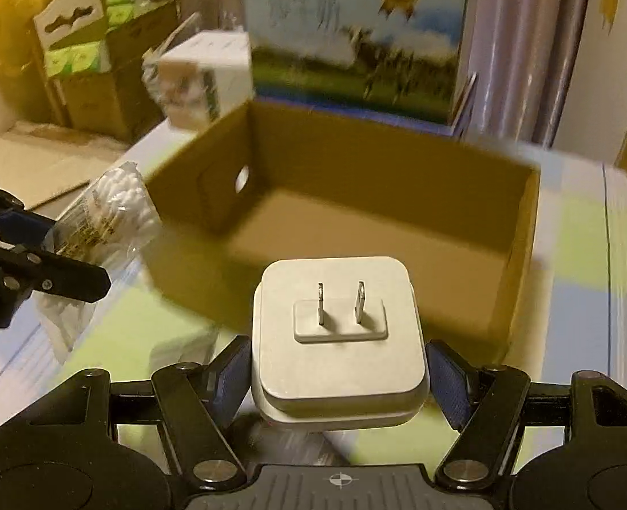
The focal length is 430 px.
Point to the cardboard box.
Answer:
[518,250]

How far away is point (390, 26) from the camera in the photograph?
43.4cm

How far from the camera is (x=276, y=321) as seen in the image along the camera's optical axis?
12.7cm

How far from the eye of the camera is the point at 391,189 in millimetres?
483

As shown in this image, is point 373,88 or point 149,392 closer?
point 149,392

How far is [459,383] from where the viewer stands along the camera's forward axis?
3.74 inches

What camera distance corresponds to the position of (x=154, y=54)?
1.167m

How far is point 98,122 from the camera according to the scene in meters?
1.275

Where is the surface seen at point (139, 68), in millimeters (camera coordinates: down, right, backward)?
(-595, -573, -1215)

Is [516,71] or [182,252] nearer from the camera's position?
[182,252]

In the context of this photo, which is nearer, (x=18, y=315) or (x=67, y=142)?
(x=18, y=315)

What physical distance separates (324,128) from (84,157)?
42.57 inches

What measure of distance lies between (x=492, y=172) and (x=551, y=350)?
0.195 metres

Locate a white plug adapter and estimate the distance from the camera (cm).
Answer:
(338, 335), 12.0 cm

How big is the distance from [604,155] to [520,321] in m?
0.526

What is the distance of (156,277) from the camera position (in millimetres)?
420

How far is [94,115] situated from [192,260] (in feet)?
3.976

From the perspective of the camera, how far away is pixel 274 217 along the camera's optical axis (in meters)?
0.535

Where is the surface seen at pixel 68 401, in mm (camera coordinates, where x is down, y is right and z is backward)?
(30, -51, -74)
